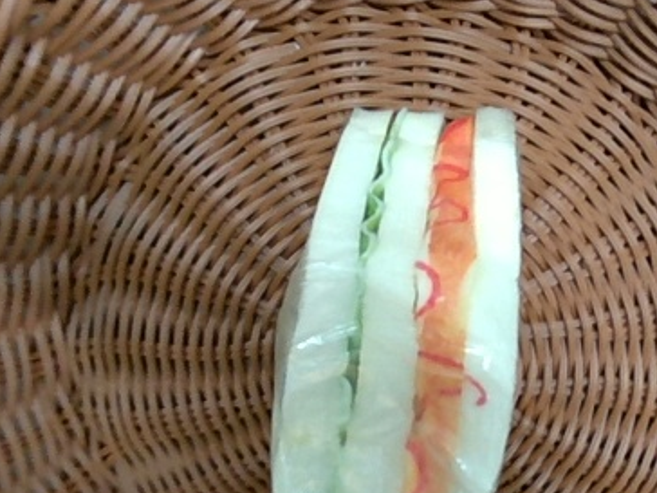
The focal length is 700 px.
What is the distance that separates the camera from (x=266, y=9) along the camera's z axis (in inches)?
8.70

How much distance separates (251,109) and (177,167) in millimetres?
30

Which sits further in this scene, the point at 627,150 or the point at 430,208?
the point at 627,150

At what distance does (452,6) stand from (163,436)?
0.17 m

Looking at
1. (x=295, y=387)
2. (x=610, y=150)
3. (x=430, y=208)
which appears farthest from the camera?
(x=610, y=150)

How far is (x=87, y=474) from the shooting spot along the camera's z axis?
9.60 inches

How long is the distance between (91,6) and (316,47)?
6.3 cm

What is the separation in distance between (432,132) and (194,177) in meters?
0.08

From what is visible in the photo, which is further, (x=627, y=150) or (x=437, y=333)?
(x=627, y=150)

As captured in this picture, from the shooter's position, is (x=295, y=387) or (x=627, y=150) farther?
(x=627, y=150)

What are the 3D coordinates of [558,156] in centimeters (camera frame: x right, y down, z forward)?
(7.1, -2.8, 21.4)

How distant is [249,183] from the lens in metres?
0.23

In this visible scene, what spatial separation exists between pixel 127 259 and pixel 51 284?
25 millimetres

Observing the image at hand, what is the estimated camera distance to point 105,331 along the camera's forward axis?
9.49 inches

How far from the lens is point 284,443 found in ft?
0.45

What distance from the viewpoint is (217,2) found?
0.21 metres

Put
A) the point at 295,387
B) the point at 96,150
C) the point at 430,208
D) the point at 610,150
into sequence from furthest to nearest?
the point at 96,150 → the point at 610,150 → the point at 430,208 → the point at 295,387

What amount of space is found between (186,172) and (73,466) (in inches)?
4.13

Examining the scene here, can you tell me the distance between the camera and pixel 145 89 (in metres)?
0.23

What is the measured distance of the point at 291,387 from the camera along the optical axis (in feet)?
0.47

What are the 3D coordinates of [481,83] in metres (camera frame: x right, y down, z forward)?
(0.047, -0.050, 0.216)

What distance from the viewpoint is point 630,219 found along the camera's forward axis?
212 mm

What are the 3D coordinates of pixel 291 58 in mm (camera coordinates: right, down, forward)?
(-10, -57, 226)
